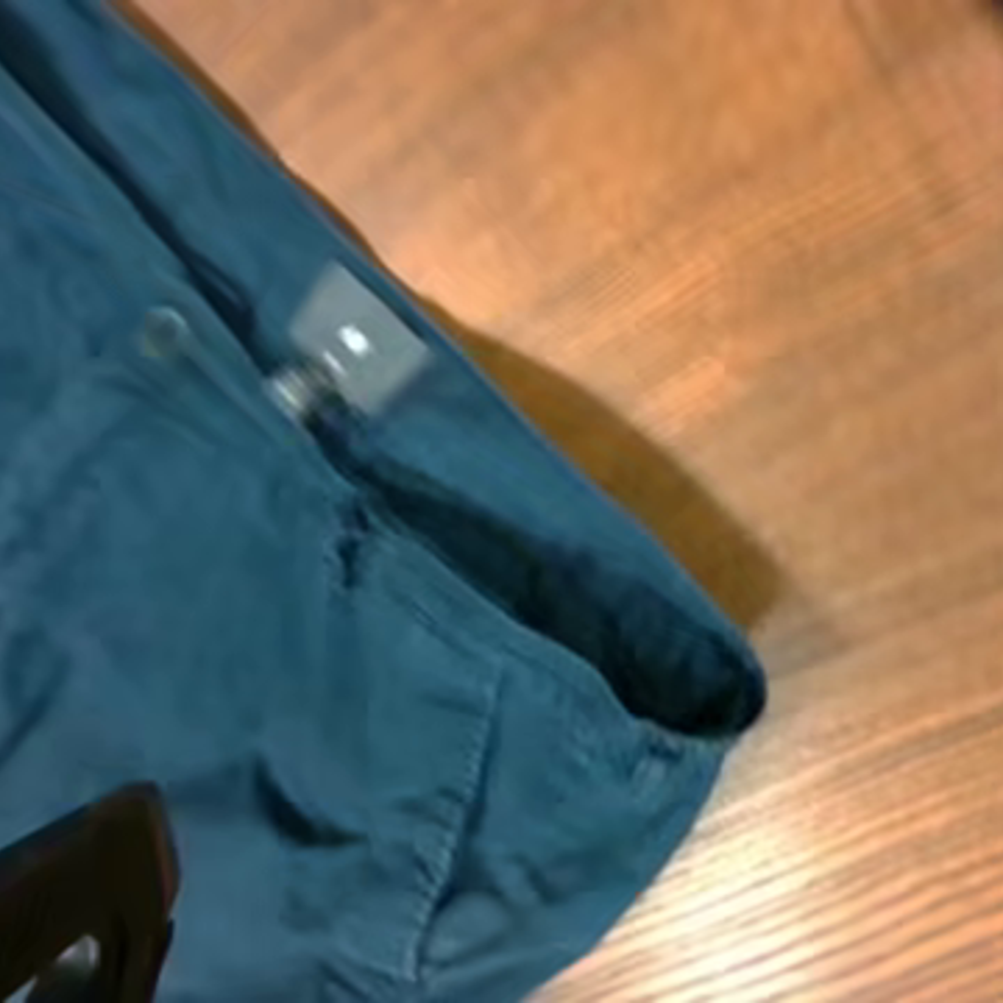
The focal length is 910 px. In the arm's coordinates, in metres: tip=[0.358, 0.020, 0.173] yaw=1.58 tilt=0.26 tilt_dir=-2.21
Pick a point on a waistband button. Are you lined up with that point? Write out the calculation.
Waistband button: pixel (162, 332)
Spot straight below the gripper: (761, 454)
Error right in the image ≈ -0.204 m
Error up in the image ≈ 0.031 m
Image right, in the arm's axes = (cos(yaw), sin(yaw)) = (cos(1.58), sin(1.58)) = (-0.009, 1.000)
Image up, in the arm's axes = (-sin(yaw), cos(yaw)) = (-1.000, -0.009)
Move = error right × image right + error up × image up = -0.204 × (-0.009, 1.000) + 0.031 × (-1.000, -0.009) = (-0.029, -0.204) m
Goal = tip + move = (0.358, 0.020) + (-0.029, -0.204) = (0.329, -0.184) m
Length of the move = √((-0.029)² + (-0.204)²) = 0.206 m
Lined up (within 0.02 m)? 0.206 ≥ 0.02, so no
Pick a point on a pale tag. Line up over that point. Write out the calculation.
Pale tag: pixel (360, 341)
Spot straight below the gripper: (761, 454)
Error right in the image ≈ -0.130 m
Error up in the image ≈ 0.030 m
Image right, in the arm's axes = (cos(yaw), sin(yaw)) = (cos(1.58), sin(1.58)) = (-0.009, 1.000)
Image up, in the arm's axes = (-sin(yaw), cos(yaw)) = (-1.000, -0.009)
Move = error right × image right + error up × image up = -0.130 × (-0.009, 1.000) + 0.030 × (-1.000, -0.009) = (-0.029, -0.130) m
Goal = tip + move = (0.358, 0.020) + (-0.029, -0.130) = (0.329, -0.110) m
Length of the move = √((-0.029)² + (-0.130)²) = 0.133 m
Lined up before the move (within 0.02 m)? 0.133 ≥ 0.02, so no
